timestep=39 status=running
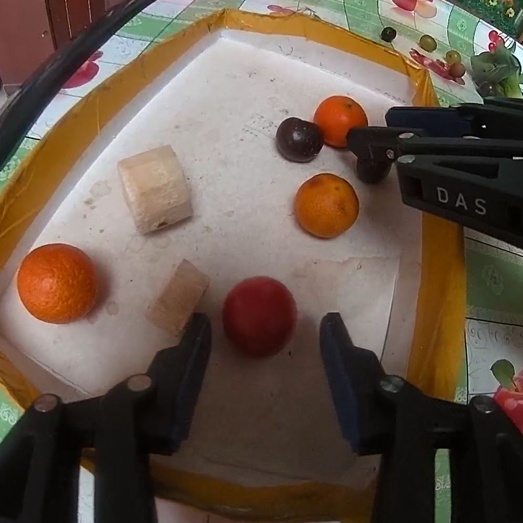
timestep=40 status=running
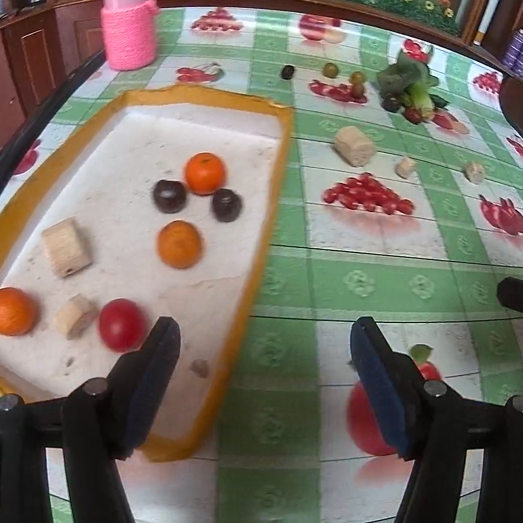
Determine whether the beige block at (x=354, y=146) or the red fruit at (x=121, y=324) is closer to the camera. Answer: I'd say the red fruit.
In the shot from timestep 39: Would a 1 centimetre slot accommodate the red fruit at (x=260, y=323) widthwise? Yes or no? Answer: no
